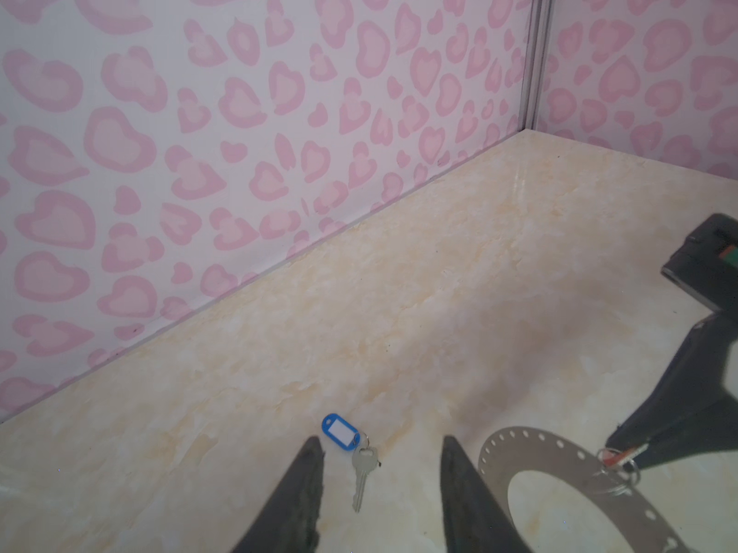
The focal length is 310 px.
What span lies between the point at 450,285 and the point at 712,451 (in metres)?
0.332

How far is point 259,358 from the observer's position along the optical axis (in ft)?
1.402

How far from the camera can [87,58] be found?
13.90 inches

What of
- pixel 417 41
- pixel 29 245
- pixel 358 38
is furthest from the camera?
pixel 417 41

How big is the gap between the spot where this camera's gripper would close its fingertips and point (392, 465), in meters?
0.243

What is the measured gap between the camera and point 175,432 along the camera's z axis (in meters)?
0.378

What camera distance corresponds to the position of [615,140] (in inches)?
25.34

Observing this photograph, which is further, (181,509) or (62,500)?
(62,500)

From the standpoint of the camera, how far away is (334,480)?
11.98 inches

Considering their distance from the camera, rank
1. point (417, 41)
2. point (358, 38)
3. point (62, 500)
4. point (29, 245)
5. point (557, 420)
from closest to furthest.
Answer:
1. point (557, 420)
2. point (62, 500)
3. point (29, 245)
4. point (358, 38)
5. point (417, 41)

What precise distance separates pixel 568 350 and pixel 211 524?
40.6 centimetres

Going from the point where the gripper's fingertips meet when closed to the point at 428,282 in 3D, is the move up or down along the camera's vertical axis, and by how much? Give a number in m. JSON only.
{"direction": "up", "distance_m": 0.042}

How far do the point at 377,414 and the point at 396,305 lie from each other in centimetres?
14.9

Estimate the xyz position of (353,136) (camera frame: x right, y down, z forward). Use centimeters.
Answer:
(-2.8, -23.6, 56.0)

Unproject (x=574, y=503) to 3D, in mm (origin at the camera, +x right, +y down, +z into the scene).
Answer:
(173, 178, 254)

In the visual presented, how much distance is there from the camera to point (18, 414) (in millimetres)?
463

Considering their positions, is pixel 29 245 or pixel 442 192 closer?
pixel 29 245

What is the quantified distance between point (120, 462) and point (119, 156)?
348mm

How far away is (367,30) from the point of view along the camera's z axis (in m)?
0.492

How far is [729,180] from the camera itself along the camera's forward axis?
1.568 feet

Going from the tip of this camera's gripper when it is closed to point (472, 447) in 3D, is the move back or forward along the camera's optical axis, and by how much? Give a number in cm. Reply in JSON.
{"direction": "forward", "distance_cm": 20.6}

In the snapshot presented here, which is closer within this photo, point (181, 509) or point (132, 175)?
point (181, 509)

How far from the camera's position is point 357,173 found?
1.962ft

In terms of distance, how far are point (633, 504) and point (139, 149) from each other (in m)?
0.566

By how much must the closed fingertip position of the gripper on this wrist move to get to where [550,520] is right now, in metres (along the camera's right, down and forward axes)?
(0.148, 0.137, 0.156)

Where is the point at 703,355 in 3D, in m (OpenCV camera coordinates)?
(0.135, 0.030, 0.121)

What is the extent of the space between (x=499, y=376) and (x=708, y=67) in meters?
0.609
